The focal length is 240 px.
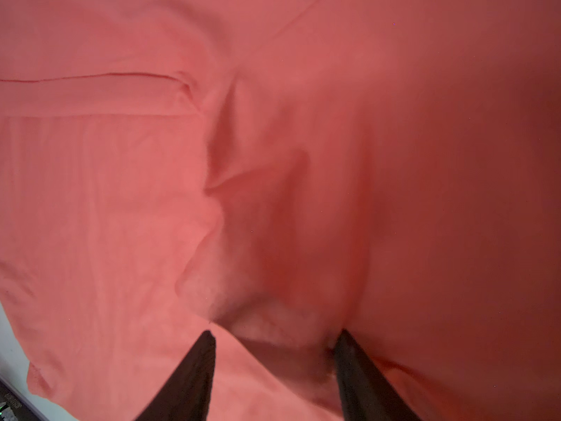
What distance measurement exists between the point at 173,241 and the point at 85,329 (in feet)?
0.50

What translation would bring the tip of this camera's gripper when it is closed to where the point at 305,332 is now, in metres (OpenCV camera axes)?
(0.015, -0.003, 0.003)

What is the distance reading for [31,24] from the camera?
0.15 meters

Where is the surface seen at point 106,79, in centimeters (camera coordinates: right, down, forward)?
(-9.5, -6.7, 12.5)

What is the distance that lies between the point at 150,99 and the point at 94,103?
4.9 centimetres

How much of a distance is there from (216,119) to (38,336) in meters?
0.32

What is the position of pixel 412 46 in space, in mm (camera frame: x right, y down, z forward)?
(39, -45, 71)

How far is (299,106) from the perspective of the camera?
8.7cm

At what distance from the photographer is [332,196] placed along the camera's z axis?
9.0 centimetres

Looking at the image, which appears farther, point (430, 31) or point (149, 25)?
point (149, 25)

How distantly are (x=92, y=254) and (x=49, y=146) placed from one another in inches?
3.24

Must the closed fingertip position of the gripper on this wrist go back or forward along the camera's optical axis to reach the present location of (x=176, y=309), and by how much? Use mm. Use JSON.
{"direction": "forward", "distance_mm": 49}

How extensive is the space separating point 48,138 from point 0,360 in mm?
405

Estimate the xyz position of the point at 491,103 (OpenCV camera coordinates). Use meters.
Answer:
(0.058, -0.028, 0.067)

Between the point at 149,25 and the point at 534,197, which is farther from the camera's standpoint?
the point at 149,25

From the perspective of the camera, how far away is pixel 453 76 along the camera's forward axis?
0.226 ft

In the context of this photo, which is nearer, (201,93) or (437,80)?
(437,80)

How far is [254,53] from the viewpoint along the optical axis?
0.09 m

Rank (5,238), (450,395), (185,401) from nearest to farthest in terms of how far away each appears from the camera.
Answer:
1. (185,401)
2. (450,395)
3. (5,238)

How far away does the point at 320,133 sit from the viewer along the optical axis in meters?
0.09

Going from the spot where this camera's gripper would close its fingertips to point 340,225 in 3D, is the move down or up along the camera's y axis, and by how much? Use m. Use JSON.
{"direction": "up", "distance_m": 0.045}

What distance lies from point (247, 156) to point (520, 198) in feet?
0.30

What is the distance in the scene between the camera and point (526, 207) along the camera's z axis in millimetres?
69

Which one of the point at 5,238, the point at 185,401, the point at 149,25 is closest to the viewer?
the point at 185,401

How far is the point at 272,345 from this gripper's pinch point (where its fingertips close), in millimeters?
8

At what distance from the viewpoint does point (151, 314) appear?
155 mm

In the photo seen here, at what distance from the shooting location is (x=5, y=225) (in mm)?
219
